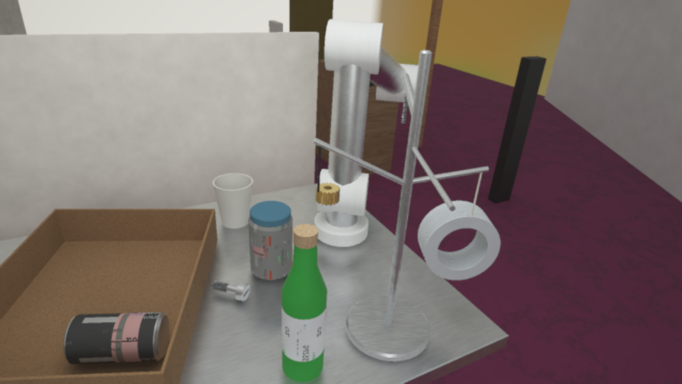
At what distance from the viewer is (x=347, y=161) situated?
33.70 inches

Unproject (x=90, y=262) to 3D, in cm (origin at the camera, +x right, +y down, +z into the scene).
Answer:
(-46.8, 13.1, 81.7)

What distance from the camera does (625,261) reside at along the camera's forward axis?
2.078 meters

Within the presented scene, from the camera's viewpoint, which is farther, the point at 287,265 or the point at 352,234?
the point at 352,234

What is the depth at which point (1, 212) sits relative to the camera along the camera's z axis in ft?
3.177

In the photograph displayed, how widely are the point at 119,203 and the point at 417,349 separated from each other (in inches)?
32.11

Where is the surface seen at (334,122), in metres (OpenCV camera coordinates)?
(-0.012, -0.134, 0.841)

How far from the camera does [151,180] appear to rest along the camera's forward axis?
1.098 metres

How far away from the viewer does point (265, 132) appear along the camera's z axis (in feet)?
3.906

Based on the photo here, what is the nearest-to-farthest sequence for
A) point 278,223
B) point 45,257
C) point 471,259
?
point 471,259 < point 278,223 < point 45,257

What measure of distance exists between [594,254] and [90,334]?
2191mm

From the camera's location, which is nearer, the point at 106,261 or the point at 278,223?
the point at 278,223

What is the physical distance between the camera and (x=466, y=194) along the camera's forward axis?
262.0cm

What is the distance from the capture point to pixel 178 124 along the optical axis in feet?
3.514

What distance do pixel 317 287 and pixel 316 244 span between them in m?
0.059

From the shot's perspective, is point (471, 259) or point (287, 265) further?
point (287, 265)

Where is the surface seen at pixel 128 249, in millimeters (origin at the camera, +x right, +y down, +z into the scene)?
(-418, 113, 859)

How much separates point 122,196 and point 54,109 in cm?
24.8

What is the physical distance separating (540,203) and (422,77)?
7.652 feet

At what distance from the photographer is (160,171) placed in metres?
1.098

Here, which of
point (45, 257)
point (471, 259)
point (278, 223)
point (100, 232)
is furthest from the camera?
point (100, 232)

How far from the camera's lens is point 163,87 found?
40.08 inches
